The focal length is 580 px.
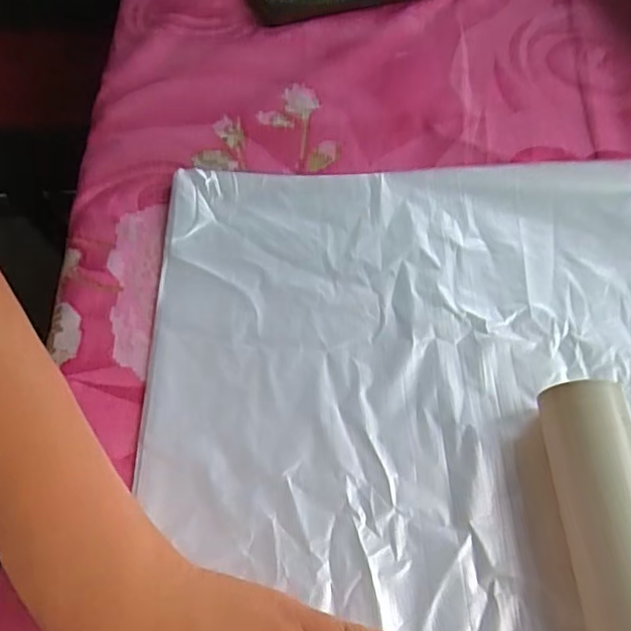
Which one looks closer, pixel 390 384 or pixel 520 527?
pixel 520 527

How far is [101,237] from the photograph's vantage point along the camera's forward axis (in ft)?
1.226

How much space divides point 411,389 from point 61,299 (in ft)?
0.708

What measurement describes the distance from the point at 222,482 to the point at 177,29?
37.7 centimetres

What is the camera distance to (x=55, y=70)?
786 mm

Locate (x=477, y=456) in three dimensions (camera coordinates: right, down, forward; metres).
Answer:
(0.081, 0.071, 0.304)

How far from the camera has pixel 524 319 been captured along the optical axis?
34.2 cm

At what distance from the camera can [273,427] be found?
12.21 inches

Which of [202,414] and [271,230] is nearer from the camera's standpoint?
[202,414]

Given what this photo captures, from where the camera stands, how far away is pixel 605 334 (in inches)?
13.35

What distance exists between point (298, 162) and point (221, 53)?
131mm

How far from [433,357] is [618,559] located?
124 millimetres

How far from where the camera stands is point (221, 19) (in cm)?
47.7

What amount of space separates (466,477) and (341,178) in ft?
0.664

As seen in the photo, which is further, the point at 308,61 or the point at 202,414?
the point at 308,61

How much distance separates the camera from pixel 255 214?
379mm

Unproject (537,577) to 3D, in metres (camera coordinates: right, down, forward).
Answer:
(0.101, 0.120, 0.280)

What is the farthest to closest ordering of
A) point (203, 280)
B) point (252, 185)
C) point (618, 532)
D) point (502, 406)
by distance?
1. point (252, 185)
2. point (203, 280)
3. point (502, 406)
4. point (618, 532)

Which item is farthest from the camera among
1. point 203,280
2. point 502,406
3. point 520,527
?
point 203,280

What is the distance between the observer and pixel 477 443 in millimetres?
307

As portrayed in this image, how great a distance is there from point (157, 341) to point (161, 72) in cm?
23.7

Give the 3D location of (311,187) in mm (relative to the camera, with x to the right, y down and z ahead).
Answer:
(-3, -86, 388)

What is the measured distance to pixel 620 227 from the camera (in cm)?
37.2
